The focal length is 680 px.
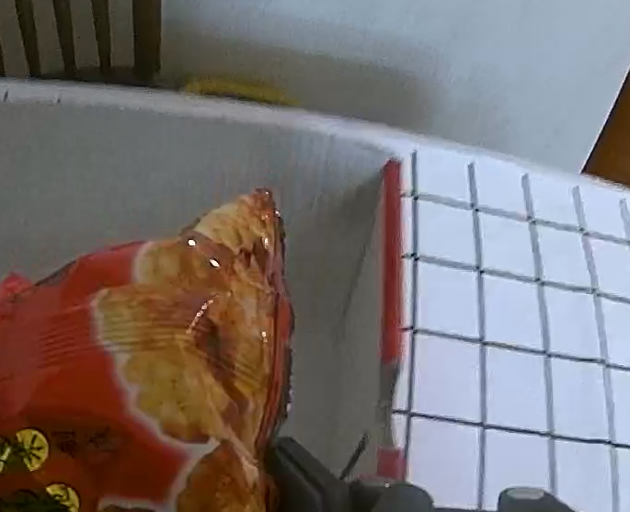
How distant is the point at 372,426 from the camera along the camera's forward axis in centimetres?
21.4

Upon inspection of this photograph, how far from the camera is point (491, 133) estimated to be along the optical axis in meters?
1.27

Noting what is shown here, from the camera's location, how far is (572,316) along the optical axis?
1.219 feet

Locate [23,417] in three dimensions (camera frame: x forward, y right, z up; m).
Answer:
(0.105, -0.048, -0.027)

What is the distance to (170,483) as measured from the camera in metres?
0.10

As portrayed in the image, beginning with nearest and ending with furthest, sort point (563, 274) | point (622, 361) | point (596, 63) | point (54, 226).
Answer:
point (54, 226) < point (622, 361) < point (563, 274) < point (596, 63)

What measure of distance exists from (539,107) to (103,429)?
1246mm

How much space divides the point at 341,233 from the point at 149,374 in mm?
195

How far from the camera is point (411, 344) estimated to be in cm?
34.3

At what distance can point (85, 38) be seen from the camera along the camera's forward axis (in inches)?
36.59

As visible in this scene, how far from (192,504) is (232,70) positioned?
3.737 ft

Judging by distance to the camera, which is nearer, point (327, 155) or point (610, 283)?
point (327, 155)

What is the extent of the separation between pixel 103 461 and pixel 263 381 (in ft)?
0.12

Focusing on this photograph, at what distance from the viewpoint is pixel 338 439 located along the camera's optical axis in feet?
0.92

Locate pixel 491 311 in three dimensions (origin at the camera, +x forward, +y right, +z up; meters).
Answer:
(0.365, 0.097, -0.028)

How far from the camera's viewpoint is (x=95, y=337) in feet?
0.37

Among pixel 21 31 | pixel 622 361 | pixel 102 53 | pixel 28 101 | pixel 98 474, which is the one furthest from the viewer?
pixel 102 53

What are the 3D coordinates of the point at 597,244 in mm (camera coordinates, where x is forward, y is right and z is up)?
(412, 182, 9)

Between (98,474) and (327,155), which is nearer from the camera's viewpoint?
(98,474)

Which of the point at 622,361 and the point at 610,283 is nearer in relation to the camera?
the point at 622,361

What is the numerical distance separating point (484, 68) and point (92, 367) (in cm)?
116.3

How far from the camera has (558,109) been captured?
122.2 centimetres

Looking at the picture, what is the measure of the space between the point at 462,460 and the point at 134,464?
0.768 ft
